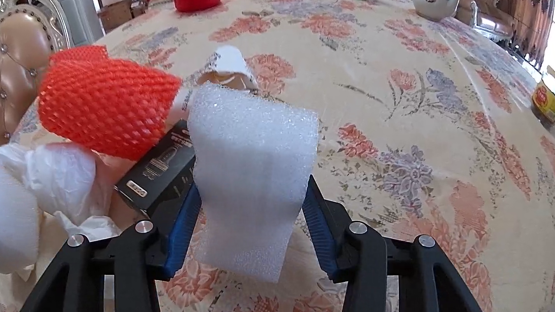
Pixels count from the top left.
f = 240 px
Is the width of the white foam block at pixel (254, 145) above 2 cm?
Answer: yes
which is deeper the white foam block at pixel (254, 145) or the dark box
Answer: The dark box is further.
